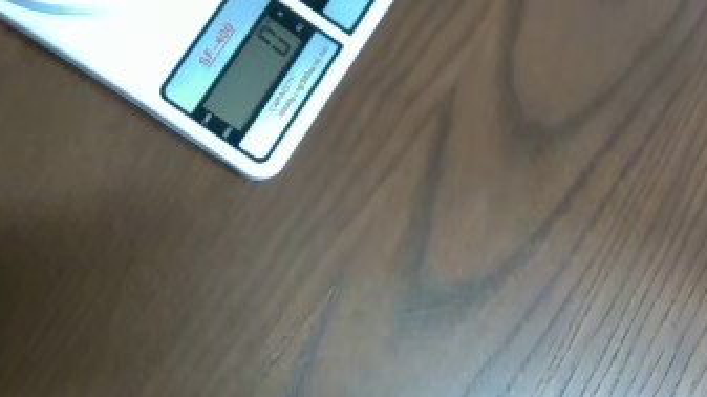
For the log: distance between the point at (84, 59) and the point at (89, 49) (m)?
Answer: 0.005
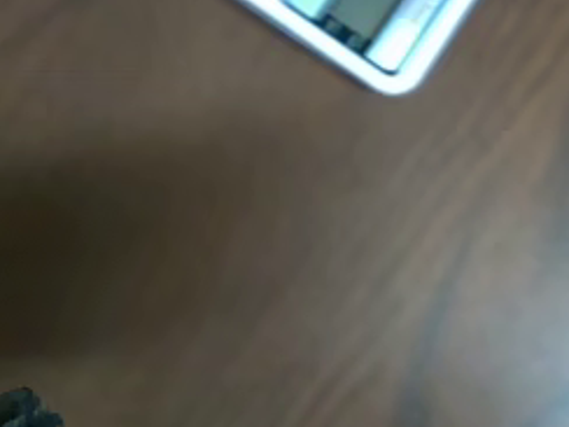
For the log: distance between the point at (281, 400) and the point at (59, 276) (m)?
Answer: 0.097
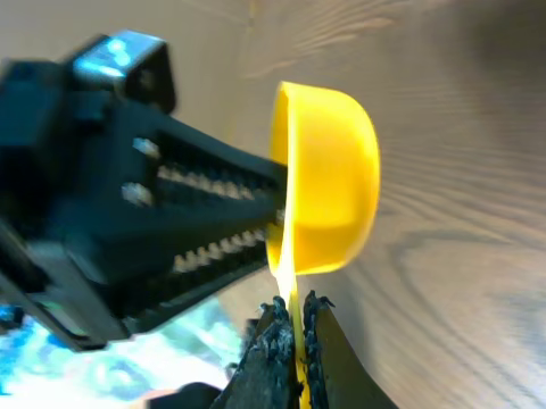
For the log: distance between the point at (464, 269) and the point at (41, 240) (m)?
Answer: 0.246
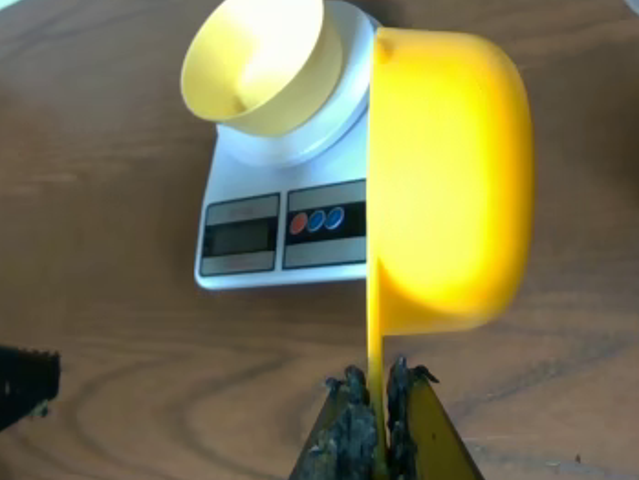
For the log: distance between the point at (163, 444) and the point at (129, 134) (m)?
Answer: 0.305
